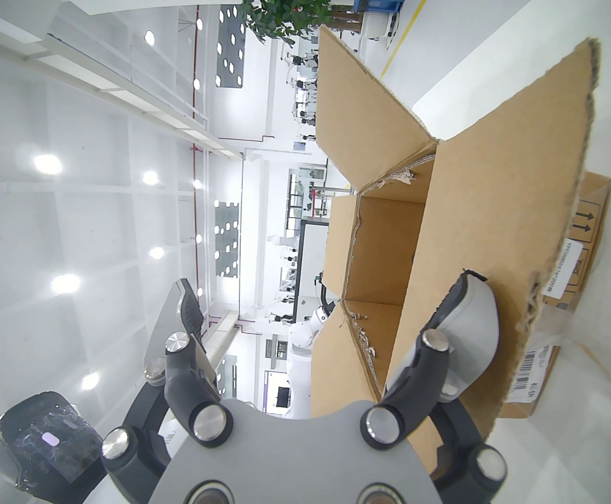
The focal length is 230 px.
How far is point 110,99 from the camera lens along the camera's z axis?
3297 millimetres

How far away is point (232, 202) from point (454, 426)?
6.349 m

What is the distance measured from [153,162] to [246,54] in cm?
319.4

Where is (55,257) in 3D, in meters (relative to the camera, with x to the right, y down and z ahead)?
(-3.296, -0.014, 2.948)

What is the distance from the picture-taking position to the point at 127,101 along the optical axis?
354.6 centimetres

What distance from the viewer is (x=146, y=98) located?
3.516 metres

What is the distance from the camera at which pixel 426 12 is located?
1791 millimetres

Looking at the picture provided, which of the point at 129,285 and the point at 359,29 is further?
the point at 129,285

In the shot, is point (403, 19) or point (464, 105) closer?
point (464, 105)

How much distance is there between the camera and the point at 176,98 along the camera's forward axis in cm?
439.3

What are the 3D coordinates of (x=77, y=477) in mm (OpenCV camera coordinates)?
(-427, 414, 399)

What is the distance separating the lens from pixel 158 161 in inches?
173.62

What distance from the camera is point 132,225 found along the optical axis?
4.049 m

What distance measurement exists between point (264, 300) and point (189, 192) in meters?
3.277

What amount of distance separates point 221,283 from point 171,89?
184.38 inches

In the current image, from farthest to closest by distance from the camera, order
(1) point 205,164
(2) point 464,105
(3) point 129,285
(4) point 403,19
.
(1) point 205,164
(3) point 129,285
(4) point 403,19
(2) point 464,105

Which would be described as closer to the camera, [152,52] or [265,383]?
[152,52]

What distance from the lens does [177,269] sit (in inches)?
202.45

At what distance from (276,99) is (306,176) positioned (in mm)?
1819

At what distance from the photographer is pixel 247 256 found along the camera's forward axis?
6221 millimetres

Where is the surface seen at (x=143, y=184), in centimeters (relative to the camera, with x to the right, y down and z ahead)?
(-291.3, -132.5, 416.1)

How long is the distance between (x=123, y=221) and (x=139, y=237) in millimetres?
417

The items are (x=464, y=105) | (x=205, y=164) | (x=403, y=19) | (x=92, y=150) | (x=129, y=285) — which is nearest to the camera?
(x=464, y=105)
